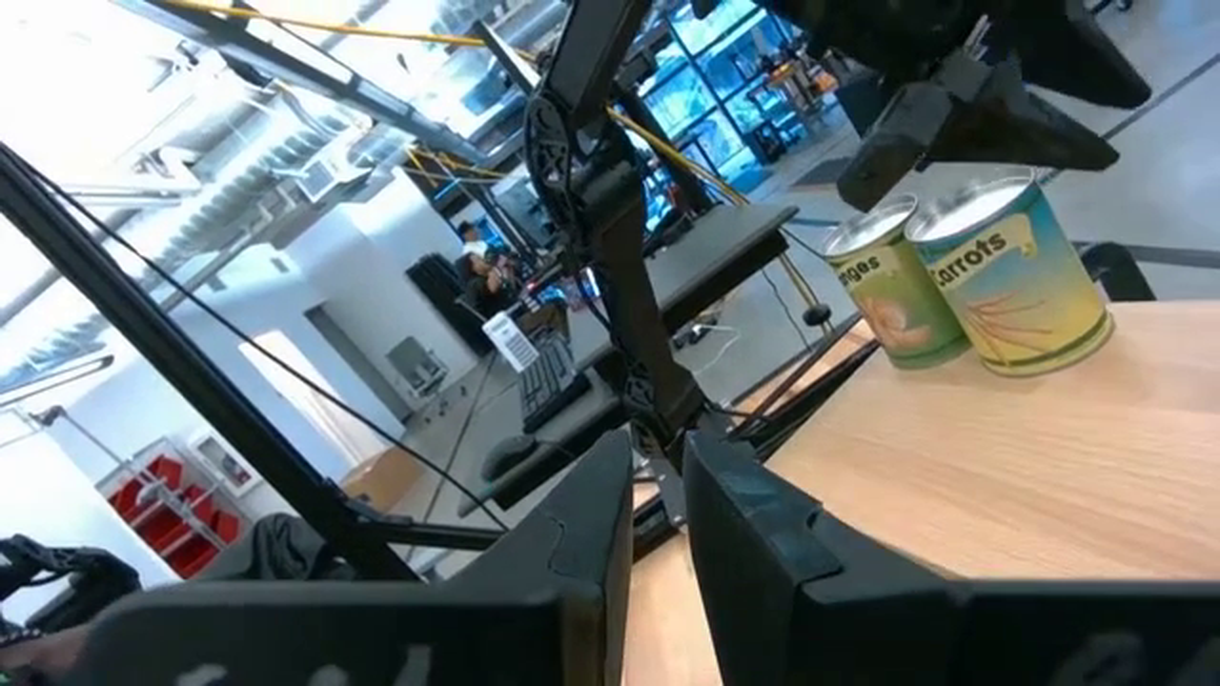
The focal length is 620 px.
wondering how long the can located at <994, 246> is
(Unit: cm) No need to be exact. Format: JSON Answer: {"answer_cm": 11}
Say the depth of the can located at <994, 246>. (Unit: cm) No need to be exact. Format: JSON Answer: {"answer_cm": 32}
